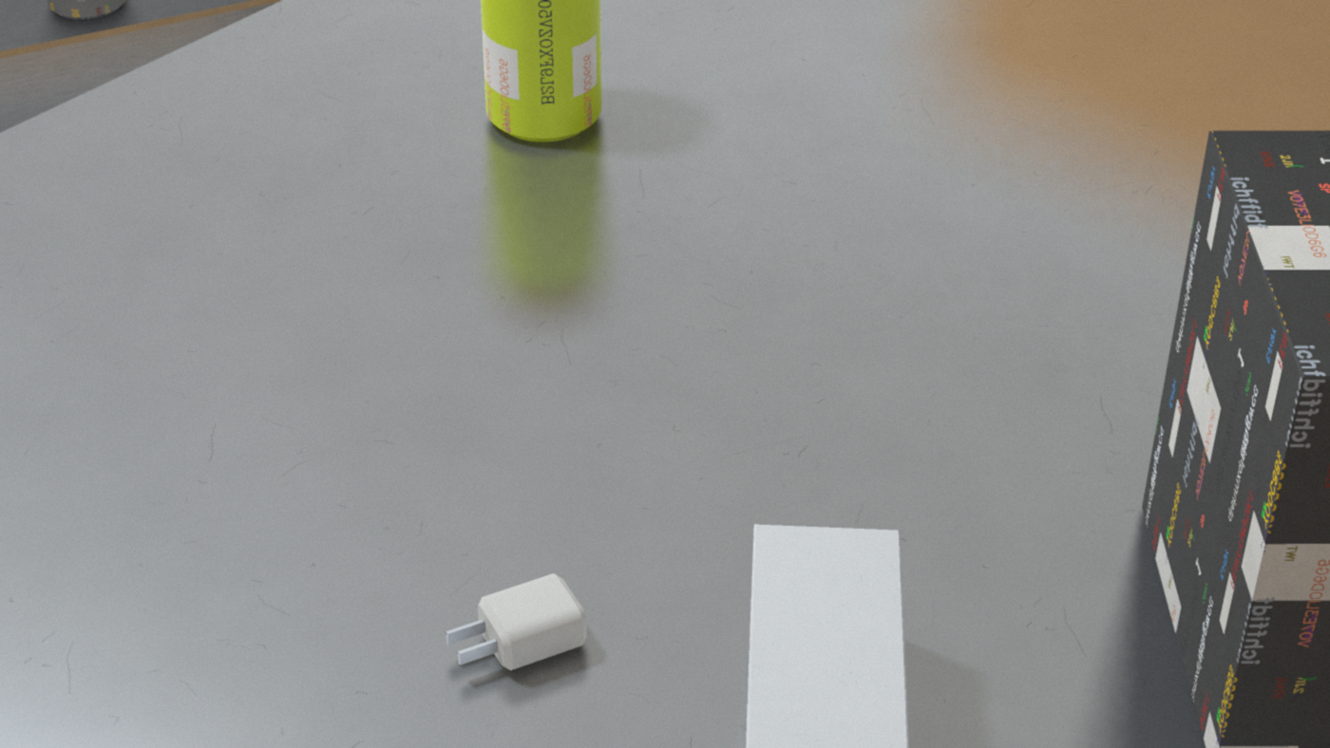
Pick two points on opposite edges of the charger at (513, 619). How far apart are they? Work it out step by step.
Real size ≈ 3.2 cm
Opposite edges: (503, 591), (528, 663)
Apparent size = √((528 - 503)² + (663 - 591)²) = 76 px
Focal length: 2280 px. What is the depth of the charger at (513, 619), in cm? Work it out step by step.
Depth = focal length × real size / apparent size = 2280 × 3.2 / 76 = 96.0 cm
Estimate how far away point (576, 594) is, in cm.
96.7
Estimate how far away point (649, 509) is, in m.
1.010
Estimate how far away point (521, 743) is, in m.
0.900
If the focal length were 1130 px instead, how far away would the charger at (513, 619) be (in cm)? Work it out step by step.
Depth = focal length × real size / apparent size = 1130 × 3.2 / 76 = 47.6 cm
